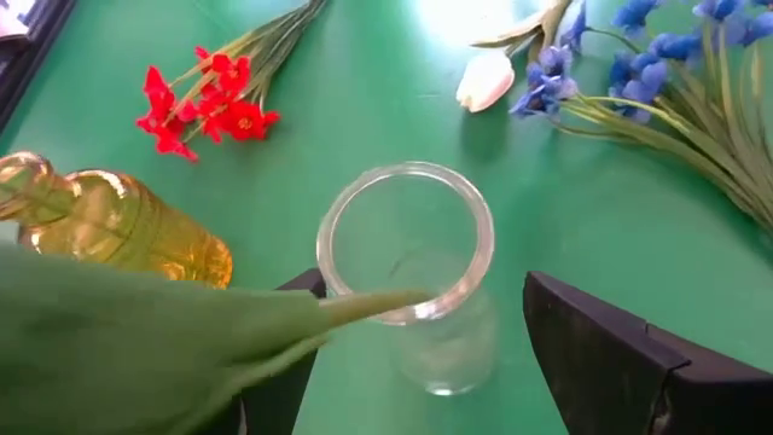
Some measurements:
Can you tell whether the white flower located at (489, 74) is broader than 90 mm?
No
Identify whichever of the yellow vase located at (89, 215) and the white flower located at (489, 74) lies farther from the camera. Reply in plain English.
Between the yellow vase located at (89, 215) and the white flower located at (489, 74), the greater distance from the camera belongs to the white flower.
